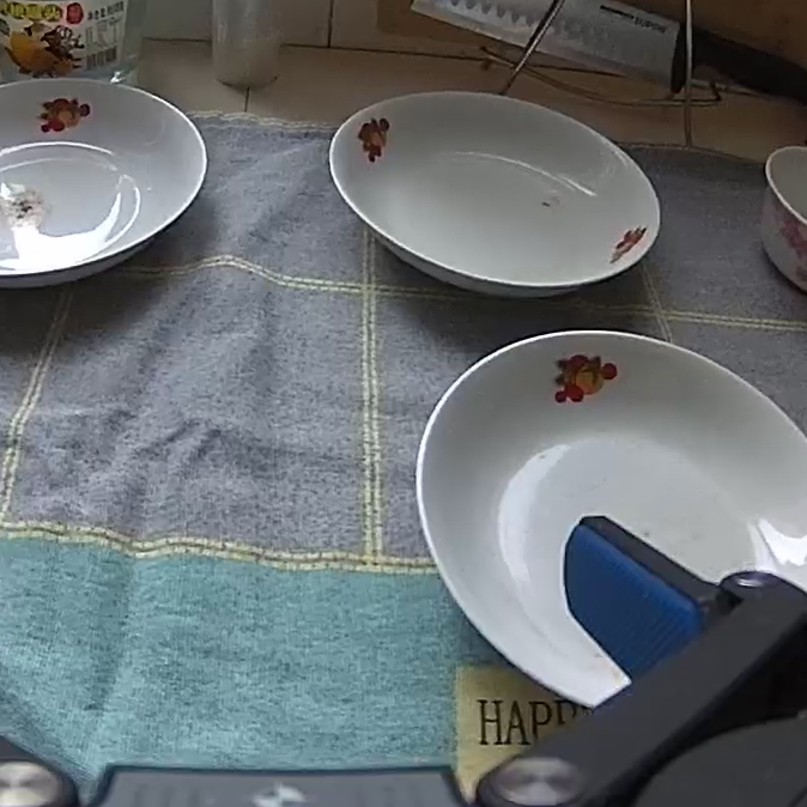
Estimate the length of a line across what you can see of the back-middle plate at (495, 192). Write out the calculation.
Physical size: about 18.0 cm
Edges: (329, 148), (655, 241)
Size in pixels = sqrt((655 - 329)^2 + (241 - 148)^2) = 339 px
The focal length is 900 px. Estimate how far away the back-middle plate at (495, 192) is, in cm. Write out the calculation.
Distance = focal length * physical size / size in pixels = 900 * 18.0 / 339 = 47.8 cm
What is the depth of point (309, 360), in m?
0.400
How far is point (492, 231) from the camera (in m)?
0.471
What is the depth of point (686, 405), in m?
0.363
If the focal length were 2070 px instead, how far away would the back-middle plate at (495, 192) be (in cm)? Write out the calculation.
Distance = focal length * physical size / size in pixels = 2070 * 18.0 / 339 = 109.9 cm
